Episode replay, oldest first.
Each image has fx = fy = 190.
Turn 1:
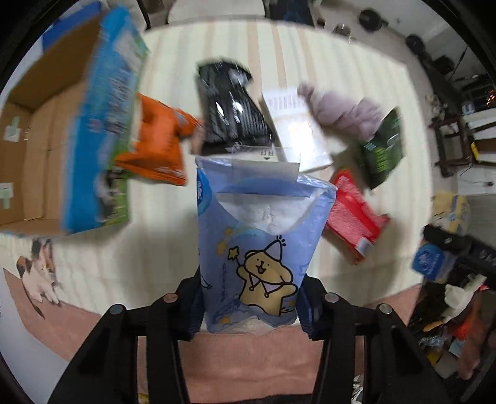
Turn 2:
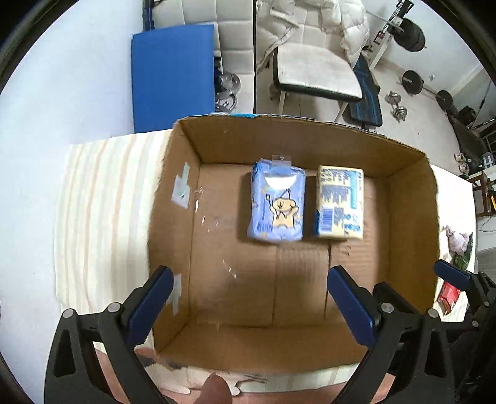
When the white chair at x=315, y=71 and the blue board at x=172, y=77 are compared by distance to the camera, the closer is the blue board.
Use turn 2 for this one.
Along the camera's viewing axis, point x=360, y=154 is 0.206 metres out.
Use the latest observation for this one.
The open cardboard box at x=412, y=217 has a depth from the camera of 0.199 metres.
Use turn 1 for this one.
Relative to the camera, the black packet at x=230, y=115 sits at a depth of 0.209 metres.
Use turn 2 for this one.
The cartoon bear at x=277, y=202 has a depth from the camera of 0.230 metres.
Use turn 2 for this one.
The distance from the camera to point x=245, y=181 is 0.261 metres.
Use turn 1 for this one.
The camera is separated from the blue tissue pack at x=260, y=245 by 0.077 metres.
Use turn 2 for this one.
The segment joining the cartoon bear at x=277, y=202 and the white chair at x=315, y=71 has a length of 0.797 metres.
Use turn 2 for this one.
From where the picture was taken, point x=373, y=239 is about 0.248 metres away.
